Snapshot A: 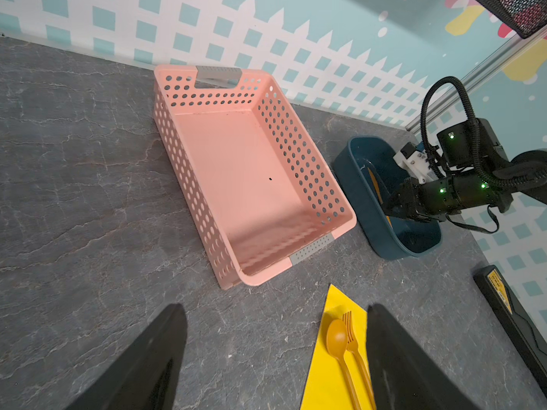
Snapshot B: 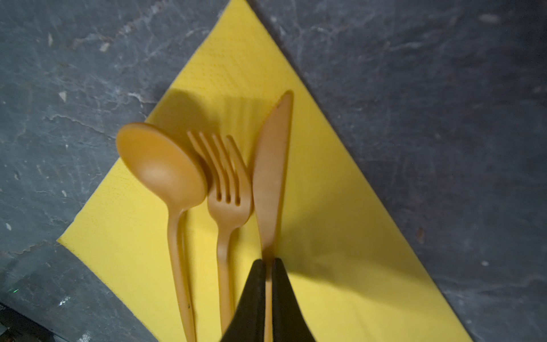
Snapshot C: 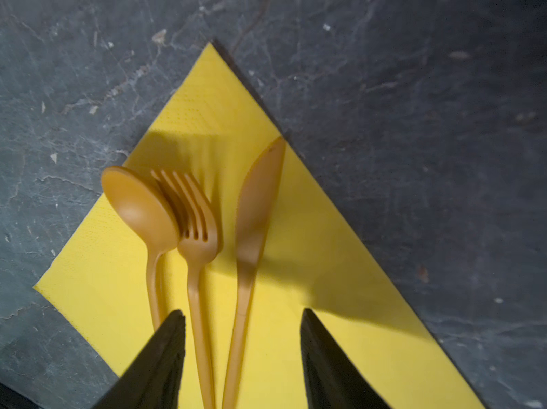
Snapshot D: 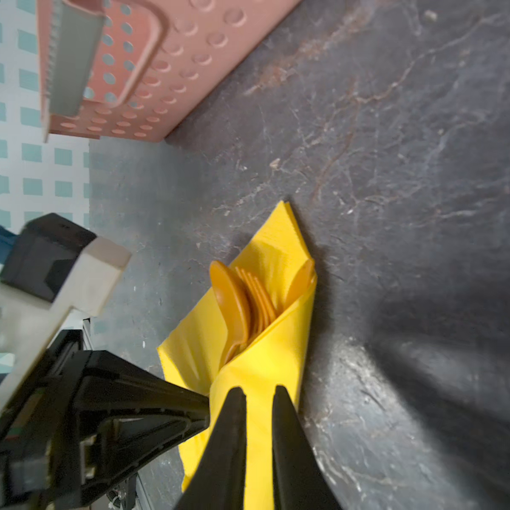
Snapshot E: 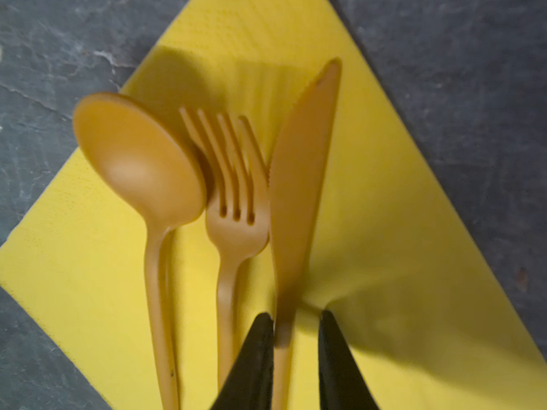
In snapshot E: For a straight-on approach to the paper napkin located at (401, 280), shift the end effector 3.2 cm to the right and 2.4 cm up.
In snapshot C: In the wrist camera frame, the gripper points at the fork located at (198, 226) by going up.
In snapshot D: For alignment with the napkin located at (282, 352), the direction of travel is right.
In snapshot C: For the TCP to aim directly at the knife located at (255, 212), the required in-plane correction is 0.7 cm to the right and 3.9 cm up.
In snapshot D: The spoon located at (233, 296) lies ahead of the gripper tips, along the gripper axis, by 5.4 cm.
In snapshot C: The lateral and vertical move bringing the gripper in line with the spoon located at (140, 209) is 4.3 cm to the left and 3.8 cm up.
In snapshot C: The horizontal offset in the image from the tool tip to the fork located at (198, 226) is 1.8 cm to the left.
